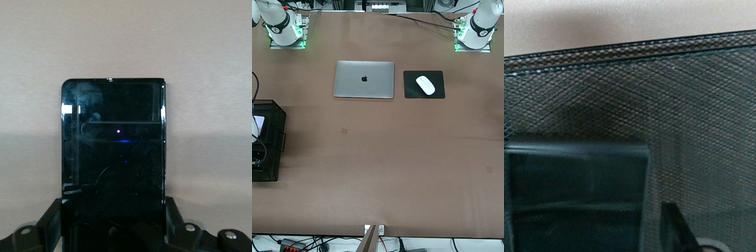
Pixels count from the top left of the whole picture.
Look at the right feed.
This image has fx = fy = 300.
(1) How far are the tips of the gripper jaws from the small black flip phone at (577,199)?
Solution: Close to 0.5cm.
